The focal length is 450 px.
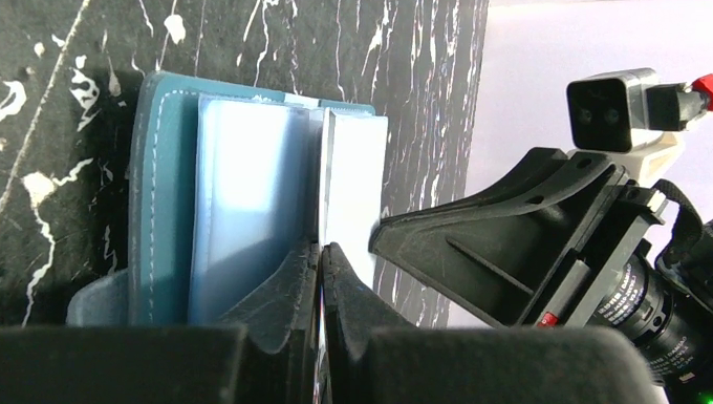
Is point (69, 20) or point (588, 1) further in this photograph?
point (588, 1)

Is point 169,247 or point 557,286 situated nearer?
point 169,247

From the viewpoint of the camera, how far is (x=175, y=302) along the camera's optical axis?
96mm

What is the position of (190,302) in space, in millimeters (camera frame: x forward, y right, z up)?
(99, -37, -22)

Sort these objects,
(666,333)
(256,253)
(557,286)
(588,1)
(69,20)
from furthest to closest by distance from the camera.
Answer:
(588,1), (666,333), (557,286), (256,253), (69,20)

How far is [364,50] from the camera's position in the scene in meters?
0.224

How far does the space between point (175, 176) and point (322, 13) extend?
0.362 ft

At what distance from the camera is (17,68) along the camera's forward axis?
2.83 inches

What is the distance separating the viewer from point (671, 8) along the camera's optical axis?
61.1 centimetres

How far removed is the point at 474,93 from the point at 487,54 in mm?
98

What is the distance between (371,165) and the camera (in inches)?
7.78

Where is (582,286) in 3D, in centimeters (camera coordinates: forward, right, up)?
(22.2, 10.7, -4.0)

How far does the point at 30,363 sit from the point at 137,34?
84mm

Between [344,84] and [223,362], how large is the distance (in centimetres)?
18.4

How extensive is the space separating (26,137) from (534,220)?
0.211 m

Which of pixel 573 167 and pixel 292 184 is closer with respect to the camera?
pixel 292 184

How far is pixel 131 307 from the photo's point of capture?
88mm

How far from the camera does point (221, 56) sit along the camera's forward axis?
122 mm

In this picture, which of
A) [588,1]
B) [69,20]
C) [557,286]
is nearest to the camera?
[69,20]

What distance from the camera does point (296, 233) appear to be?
133mm

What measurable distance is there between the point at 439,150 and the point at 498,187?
20.1 cm

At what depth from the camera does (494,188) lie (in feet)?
0.821

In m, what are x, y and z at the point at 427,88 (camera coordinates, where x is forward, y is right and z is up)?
(0.362, 0.056, 0.090)
